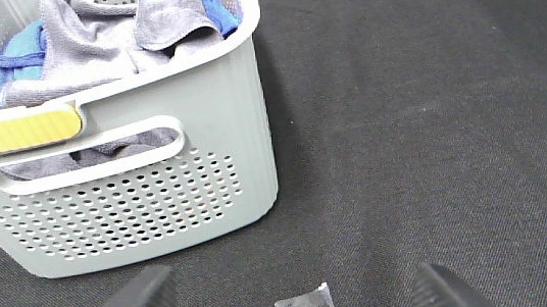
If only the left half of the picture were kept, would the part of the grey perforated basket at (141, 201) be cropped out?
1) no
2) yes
1
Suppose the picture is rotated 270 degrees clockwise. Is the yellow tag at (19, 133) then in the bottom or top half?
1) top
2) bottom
2
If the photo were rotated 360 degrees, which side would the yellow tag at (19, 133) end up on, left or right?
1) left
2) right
1
